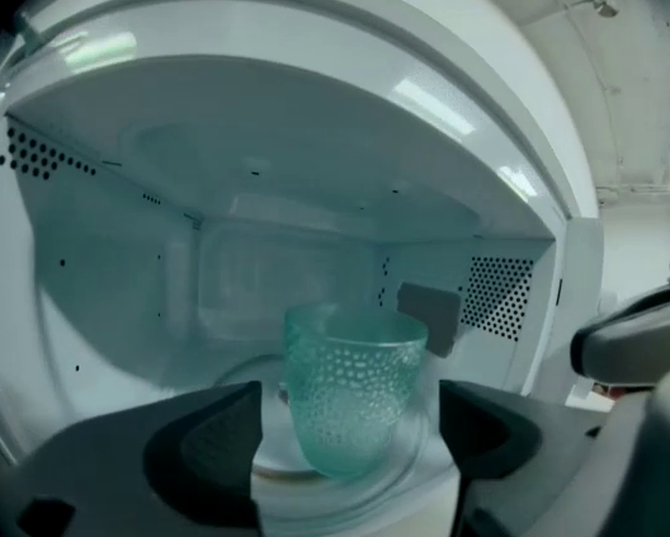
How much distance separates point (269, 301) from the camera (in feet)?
0.976

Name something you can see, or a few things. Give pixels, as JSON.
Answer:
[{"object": "glass turntable", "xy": [392, 489]}, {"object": "teal glass cup", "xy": [355, 359]}]

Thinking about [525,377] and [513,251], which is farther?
[513,251]

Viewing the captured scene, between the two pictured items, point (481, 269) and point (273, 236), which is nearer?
point (481, 269)

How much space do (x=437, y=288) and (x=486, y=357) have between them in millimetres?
99

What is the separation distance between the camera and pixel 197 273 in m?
0.258

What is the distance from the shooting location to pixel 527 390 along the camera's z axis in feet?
0.299

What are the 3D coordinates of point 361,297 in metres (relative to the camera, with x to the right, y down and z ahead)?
(0.049, 0.055, 0.356)

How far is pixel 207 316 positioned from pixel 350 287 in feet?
0.796

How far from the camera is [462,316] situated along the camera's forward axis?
0.555 feet

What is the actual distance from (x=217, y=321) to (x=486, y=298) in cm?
35.3

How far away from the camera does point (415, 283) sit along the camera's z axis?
251mm

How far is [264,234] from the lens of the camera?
292mm

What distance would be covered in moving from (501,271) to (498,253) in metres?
0.017

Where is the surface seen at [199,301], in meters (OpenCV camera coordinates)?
(-0.205, 0.045, 0.261)

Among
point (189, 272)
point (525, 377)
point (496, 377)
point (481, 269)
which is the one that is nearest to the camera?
point (525, 377)

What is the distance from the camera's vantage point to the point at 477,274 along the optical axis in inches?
6.31

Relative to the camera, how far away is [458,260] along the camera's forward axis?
18.6cm
